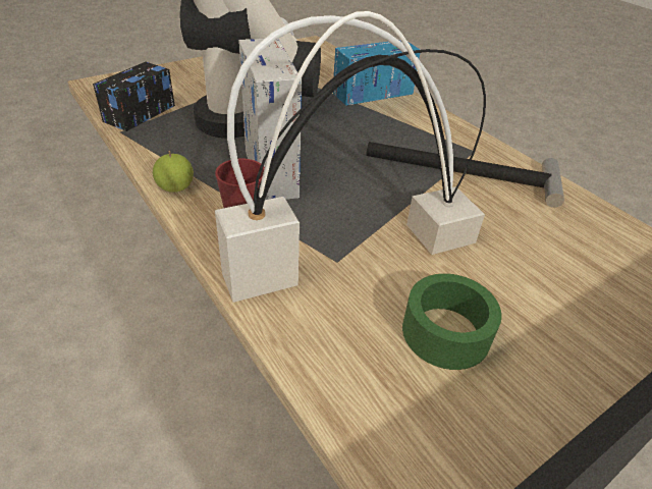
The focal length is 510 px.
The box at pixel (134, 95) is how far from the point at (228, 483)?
Around 87.4 centimeters.
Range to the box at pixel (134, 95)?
Somewhere near 89.8 centimeters.
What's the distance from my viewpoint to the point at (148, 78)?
I'd estimate 91.1 centimeters.
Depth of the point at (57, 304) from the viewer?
Around 156.1 centimeters.
